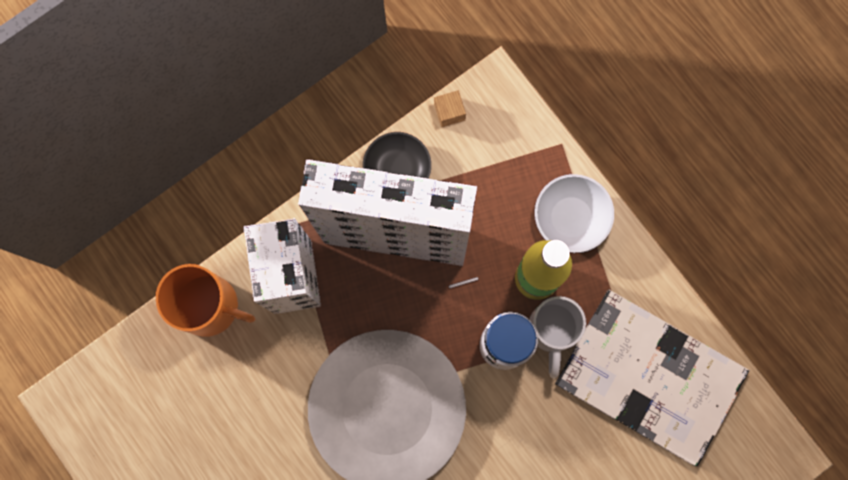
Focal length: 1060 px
I want to know how far the bottle at (543, 269) is from the camera.
=> 1.27 m
I want to know how far the mug at (198, 301) is from the camera.
=> 1.45 m
I want to know how far the spot at pixel (450, 257) is from the camera.
=> 1.39 m
I want to know how far the book at (652, 378) is from the camera.
=> 1.41 m
I want to know how far the bowl at (398, 155) is from the camera.
=> 1.47 m
I want to know how far the spot at pixel (420, 446) is from the camera.
=> 1.41 m
